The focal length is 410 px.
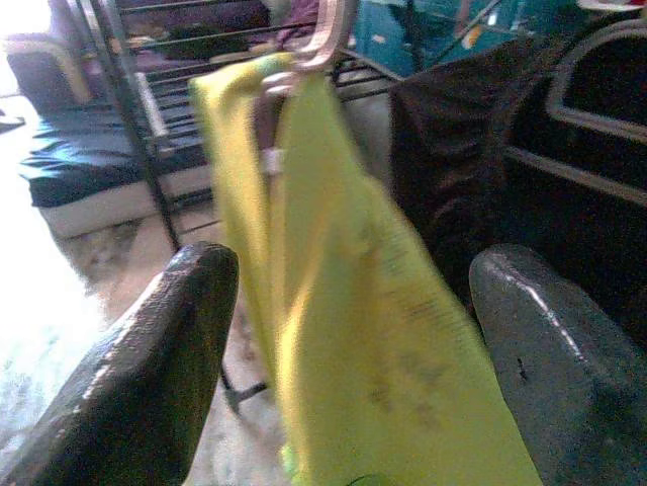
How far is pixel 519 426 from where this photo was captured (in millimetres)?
77

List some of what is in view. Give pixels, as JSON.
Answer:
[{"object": "green garment", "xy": [345, 304]}]

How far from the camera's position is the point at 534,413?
7.3 centimetres

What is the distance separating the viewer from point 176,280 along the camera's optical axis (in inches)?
2.95

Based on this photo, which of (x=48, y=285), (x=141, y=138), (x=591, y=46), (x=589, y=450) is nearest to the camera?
(x=589, y=450)

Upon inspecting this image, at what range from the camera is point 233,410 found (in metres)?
0.83

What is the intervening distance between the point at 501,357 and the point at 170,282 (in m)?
0.07

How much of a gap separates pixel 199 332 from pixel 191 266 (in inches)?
0.54

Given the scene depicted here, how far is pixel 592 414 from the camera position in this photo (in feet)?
0.19

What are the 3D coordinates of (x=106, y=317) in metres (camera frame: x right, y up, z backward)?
(-0.548, -0.193, -1.026)

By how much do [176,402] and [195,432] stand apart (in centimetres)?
1.5

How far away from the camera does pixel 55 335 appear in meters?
0.99

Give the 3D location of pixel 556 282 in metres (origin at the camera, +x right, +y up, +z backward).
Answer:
(0.042, -0.008, -0.076)

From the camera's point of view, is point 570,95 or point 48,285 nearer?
point 570,95

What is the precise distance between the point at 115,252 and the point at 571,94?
3.998ft

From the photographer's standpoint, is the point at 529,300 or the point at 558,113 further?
the point at 558,113

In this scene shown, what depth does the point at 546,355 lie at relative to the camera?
0.225ft

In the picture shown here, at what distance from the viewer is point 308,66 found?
0.16 metres
